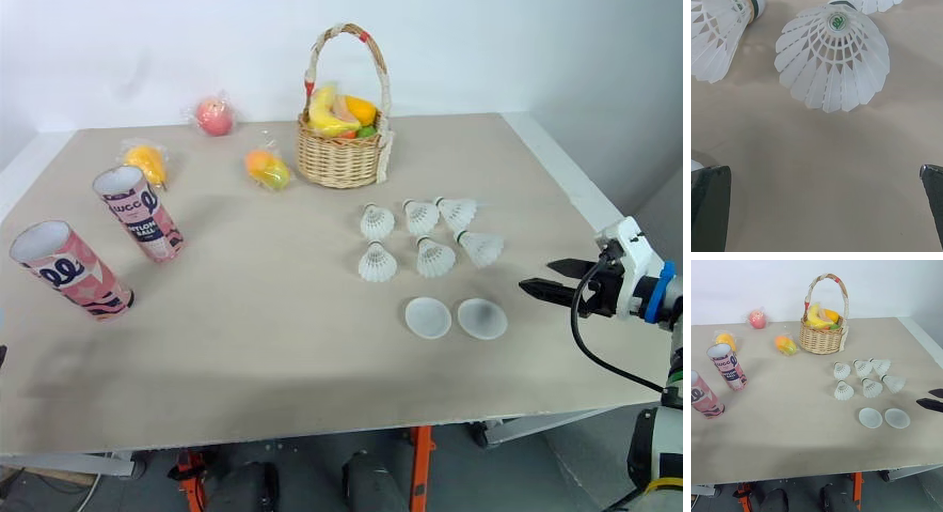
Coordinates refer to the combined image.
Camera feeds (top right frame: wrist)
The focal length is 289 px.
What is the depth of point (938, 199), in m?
0.092
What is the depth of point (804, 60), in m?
0.163
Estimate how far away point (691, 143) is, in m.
0.152
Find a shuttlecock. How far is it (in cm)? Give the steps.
Location: (835, 55)
Endpoints: (796, 17), (869, 100)
Span in pixels = √((869 − 796)² + (100 − 17)²) = 111 px
Physical span ≈ 6.4 cm
Distance from the camera = focal length × physical span / span in pixels = 289 × 6.4 / 111 = 16.7 cm
